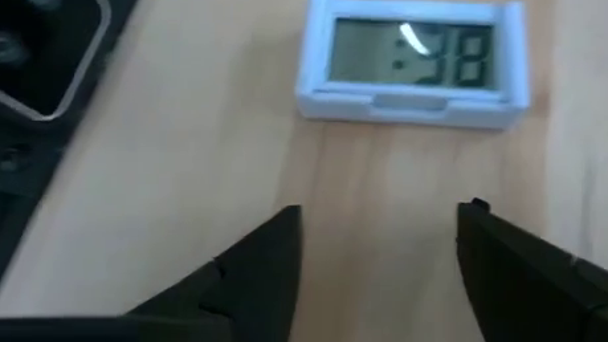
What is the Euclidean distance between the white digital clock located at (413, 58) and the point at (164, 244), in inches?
That's roughly 3.5 inches.
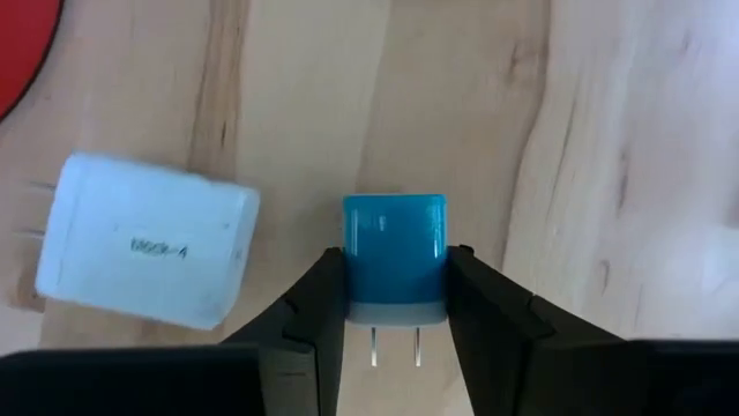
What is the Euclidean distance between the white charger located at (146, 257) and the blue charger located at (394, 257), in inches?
That's roughly 2.5 inches.
